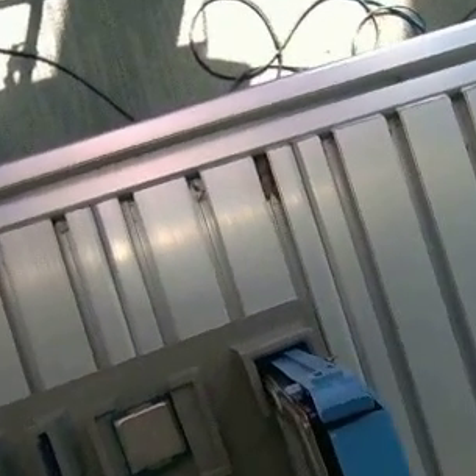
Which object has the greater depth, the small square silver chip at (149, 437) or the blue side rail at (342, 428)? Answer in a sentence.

From the camera's viewpoint, the farther of the small square silver chip at (149, 437) and the blue side rail at (342, 428) is the small square silver chip.

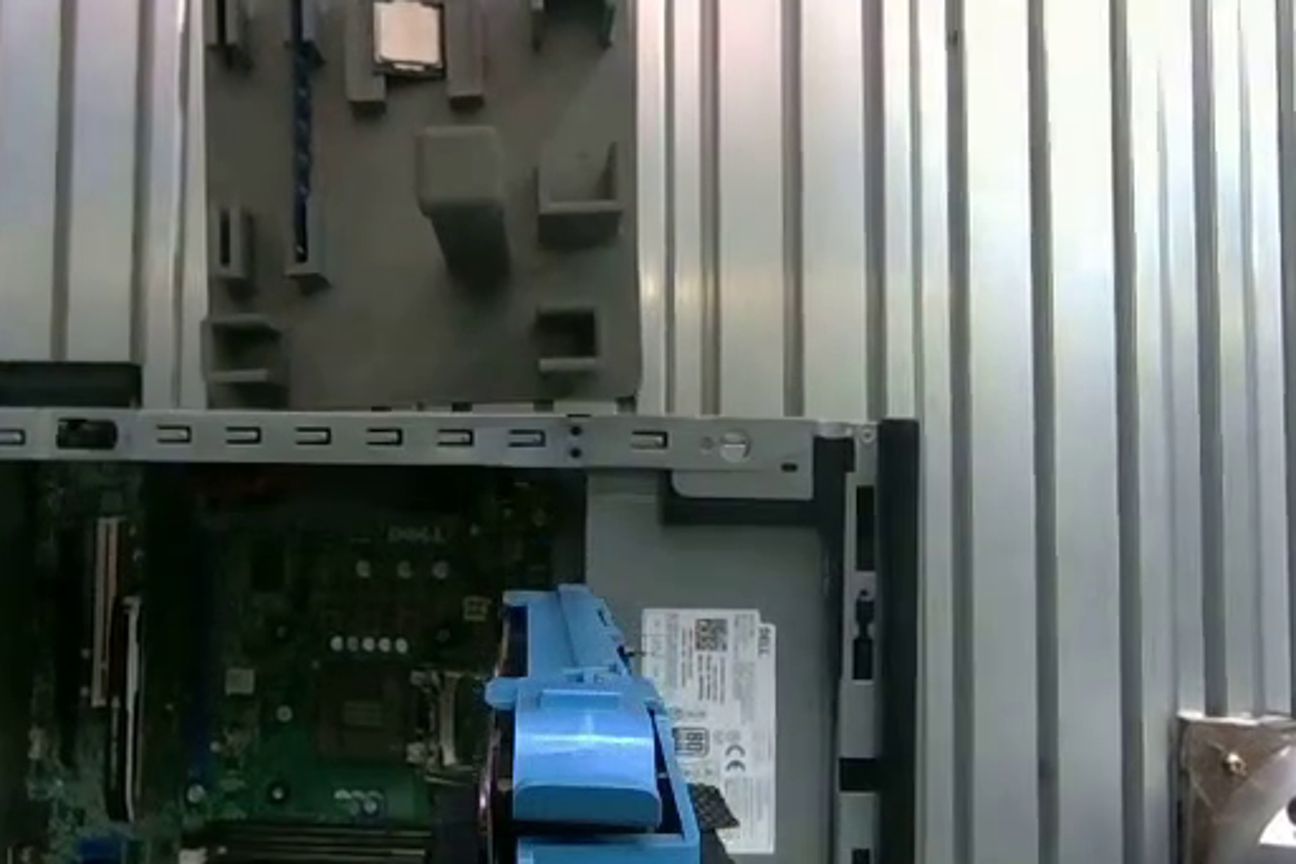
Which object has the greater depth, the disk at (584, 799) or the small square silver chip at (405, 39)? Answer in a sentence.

From the camera's viewpoint, the farther of the disk at (584, 799) and the small square silver chip at (405, 39) is the small square silver chip.

